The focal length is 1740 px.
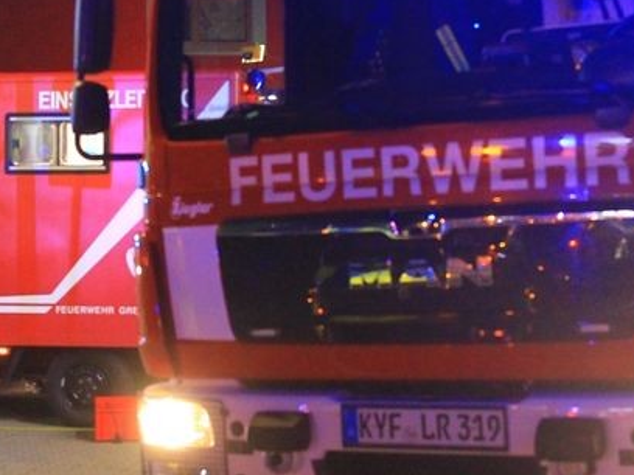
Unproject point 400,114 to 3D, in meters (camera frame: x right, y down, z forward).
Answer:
(0.27, -0.41, 5.70)

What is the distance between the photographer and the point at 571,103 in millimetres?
5432

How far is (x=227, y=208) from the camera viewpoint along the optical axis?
5.99m

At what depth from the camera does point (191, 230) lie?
610cm

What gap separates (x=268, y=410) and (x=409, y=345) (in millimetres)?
539

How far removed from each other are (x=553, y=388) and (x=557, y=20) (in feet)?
4.40

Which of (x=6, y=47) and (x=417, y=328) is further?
(x=6, y=47)

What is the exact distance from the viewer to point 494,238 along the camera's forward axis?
5.49 m

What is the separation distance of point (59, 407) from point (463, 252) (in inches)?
379

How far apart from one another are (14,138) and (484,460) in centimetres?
982

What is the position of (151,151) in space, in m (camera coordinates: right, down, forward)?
(-0.60, -0.31, 6.25)

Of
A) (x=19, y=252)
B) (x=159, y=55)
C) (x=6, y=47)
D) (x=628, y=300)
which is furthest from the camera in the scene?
(x=6, y=47)

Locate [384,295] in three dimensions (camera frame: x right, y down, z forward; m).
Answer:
(0.22, 0.19, 5.69)

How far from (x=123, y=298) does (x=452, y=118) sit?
9051 millimetres

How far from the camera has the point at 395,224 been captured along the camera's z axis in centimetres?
566

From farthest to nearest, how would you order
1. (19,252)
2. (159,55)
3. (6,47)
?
(6,47)
(19,252)
(159,55)

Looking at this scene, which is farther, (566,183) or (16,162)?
(16,162)

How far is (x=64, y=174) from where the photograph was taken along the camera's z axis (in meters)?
14.6

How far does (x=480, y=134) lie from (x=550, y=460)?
105cm

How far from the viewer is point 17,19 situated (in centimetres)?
2556

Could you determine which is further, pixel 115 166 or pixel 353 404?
pixel 115 166

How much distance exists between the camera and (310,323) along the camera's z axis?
584cm

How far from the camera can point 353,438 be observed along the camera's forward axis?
5.66 meters
